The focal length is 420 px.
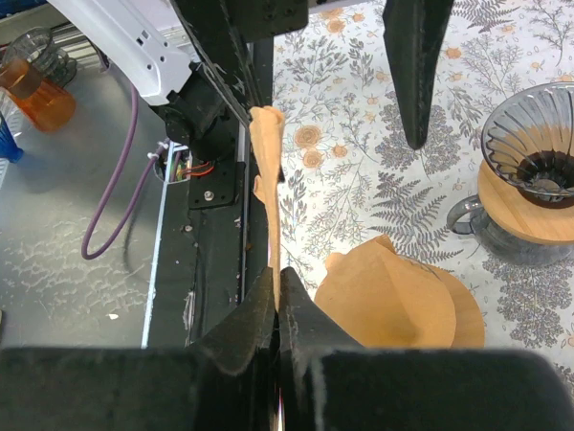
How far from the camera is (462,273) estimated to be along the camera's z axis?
0.46 meters

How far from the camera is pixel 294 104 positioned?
0.64 m

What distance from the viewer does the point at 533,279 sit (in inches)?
17.35

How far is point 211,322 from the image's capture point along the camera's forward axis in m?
0.51

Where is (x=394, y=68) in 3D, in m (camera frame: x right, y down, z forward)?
(0.053, -0.072, 0.205)

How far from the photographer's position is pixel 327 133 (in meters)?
0.59

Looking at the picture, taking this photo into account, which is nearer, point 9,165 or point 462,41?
point 462,41

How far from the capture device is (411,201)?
1.690 ft

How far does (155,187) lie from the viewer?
0.63 meters

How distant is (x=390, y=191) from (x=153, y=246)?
33.5cm

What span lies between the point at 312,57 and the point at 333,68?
0.150 feet

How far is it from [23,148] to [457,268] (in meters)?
0.76

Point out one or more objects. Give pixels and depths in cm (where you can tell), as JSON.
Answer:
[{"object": "filter", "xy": [267, 181]}, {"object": "dripper", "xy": [562, 139], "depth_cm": 36.6}]

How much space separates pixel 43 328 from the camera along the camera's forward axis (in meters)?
0.57

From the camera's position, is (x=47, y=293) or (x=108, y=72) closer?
(x=47, y=293)

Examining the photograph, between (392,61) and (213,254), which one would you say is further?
(213,254)

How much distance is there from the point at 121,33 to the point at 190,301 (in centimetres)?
32.1

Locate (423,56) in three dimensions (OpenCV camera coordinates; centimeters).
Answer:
(5.8, -6.7, 17.8)
